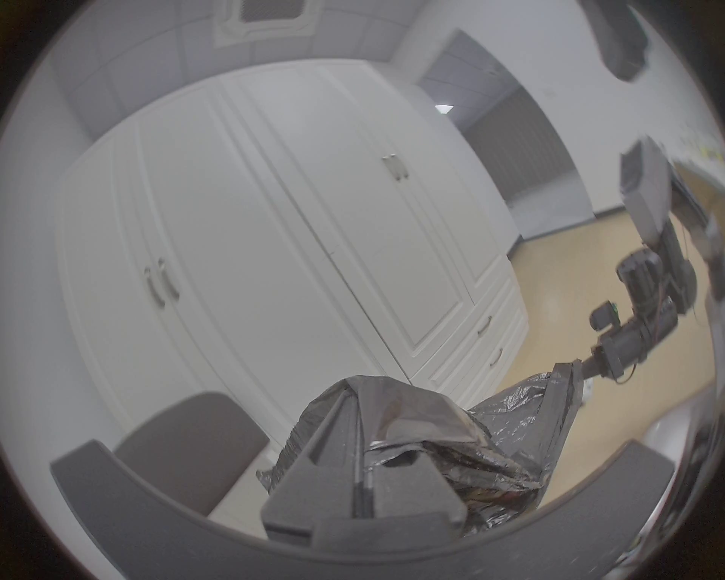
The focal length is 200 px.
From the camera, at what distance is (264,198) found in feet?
1.49

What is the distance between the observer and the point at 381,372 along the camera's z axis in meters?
0.53

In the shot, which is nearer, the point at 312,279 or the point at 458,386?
the point at 312,279

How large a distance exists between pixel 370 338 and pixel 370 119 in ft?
2.68

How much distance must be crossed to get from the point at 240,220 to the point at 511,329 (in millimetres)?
1164

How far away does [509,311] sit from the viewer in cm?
81.6

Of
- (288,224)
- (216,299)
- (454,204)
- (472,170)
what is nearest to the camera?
(216,299)

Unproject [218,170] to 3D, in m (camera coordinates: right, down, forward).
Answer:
(-0.396, -0.332, 0.408)

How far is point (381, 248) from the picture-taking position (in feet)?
1.88

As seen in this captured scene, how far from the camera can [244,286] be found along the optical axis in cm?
42.0

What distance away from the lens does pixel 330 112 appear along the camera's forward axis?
1.837 ft

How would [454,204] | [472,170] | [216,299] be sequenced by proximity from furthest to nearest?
[472,170]
[454,204]
[216,299]

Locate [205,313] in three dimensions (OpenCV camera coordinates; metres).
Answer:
(-0.365, 0.054, 0.377)

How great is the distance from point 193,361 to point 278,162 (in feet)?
1.87

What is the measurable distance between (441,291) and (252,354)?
59.7 cm

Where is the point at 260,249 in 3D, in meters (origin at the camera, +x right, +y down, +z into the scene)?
(-0.251, -0.103, 0.442)

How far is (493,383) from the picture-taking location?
731 mm

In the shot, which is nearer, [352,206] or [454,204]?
[352,206]

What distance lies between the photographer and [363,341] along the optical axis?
521 mm

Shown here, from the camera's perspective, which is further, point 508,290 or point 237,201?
point 508,290

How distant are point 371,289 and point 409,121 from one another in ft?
2.66

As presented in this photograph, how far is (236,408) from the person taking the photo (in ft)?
1.16

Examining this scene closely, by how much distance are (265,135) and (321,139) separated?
0.592 ft
